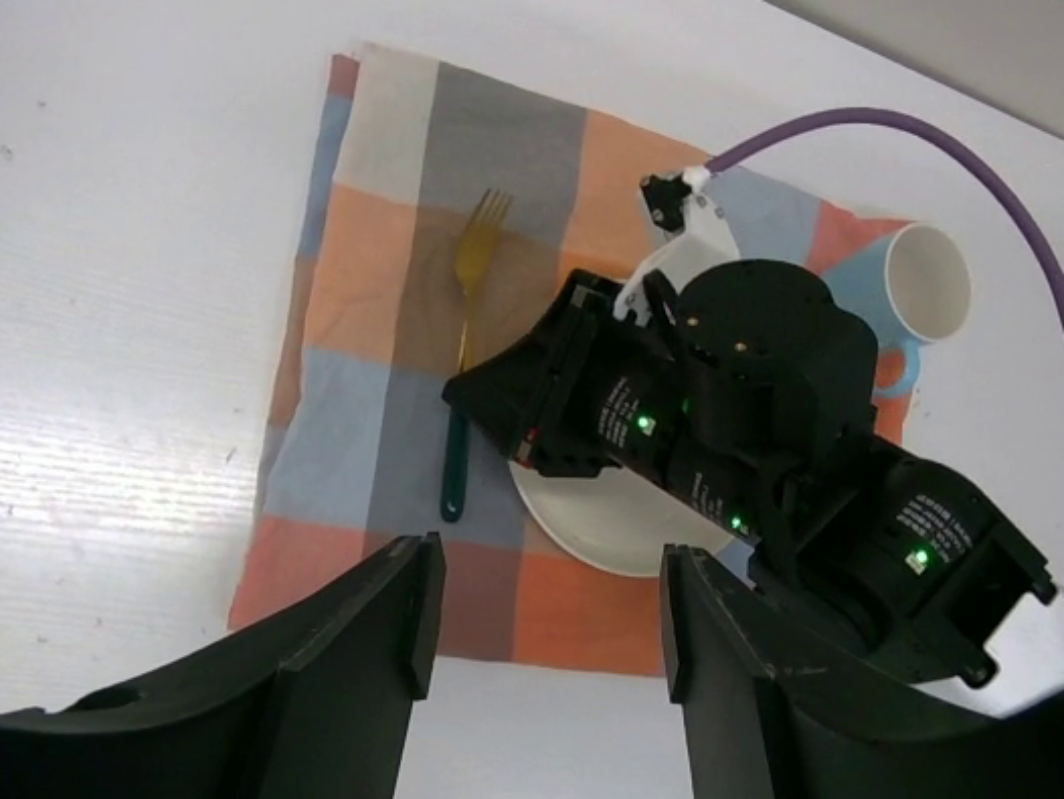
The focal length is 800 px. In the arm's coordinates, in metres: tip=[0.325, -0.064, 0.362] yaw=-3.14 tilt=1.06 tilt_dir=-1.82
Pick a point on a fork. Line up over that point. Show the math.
Fork: pixel (462, 322)
Spot straight below the gripper: (325, 565)
Gap right in the image ≈ 0.074 m
Gap up in the image ≈ 0.153 m
Image right, in the arm's axes = (cos(yaw), sin(yaw)) = (cos(-3.14), sin(-3.14)) = (-1.000, -0.002)
Image up, in the arm's axes = (-sin(yaw), cos(yaw)) = (0.002, -1.000)
Move = gap right × image right + gap up × image up = 0.074 × (-1.000, -0.002) + 0.153 × (0.002, -1.000) = (-0.074, -0.153) m
Goal = tip + move = (0.325, -0.064) + (-0.074, -0.153) = (0.251, -0.217) m
Distance to move = √((-0.074)² + (-0.153)²) = 0.170 m
Lined up to begin with (within 0.02 m)? 0.170 ≥ 0.02, so no
